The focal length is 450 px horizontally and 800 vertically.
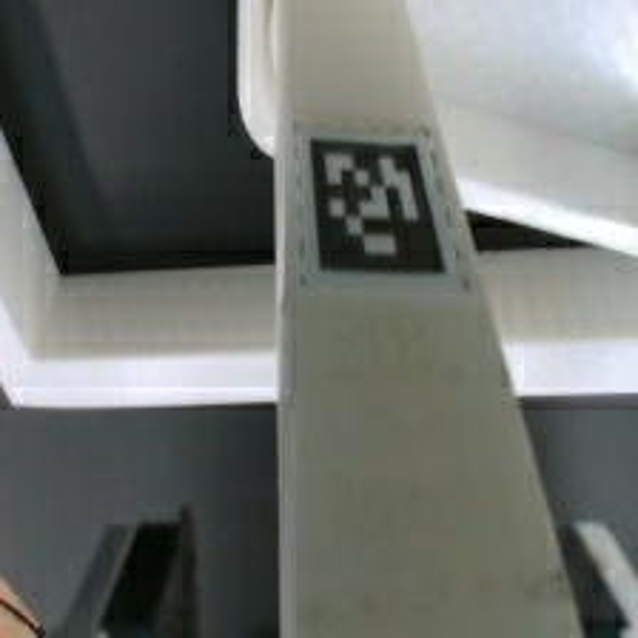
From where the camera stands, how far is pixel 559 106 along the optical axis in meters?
0.165

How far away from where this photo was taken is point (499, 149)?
0.170 m

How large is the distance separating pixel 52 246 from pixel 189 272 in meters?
0.063

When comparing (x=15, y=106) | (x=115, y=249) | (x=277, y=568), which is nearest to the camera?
(x=15, y=106)

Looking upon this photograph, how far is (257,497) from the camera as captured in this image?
0.302 metres

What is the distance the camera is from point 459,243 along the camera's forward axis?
0.239ft

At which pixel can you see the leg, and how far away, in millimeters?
(385,343), 63 millimeters

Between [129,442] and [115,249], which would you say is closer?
[115,249]

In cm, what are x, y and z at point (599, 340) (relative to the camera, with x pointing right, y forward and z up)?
(10.9, 17.8, -0.6)

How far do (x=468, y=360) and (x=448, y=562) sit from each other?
1.8cm

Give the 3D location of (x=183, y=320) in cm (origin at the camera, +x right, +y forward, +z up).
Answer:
(-6.2, 20.1, -0.2)

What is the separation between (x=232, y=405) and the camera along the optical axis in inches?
10.23

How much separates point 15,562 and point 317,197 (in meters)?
0.397

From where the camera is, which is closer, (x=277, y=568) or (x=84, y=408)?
(x=84, y=408)

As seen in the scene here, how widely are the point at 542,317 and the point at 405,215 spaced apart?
0.432 ft

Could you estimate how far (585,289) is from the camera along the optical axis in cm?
18.5

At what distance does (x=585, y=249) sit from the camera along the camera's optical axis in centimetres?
19.4

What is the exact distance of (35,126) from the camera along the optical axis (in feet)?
0.597
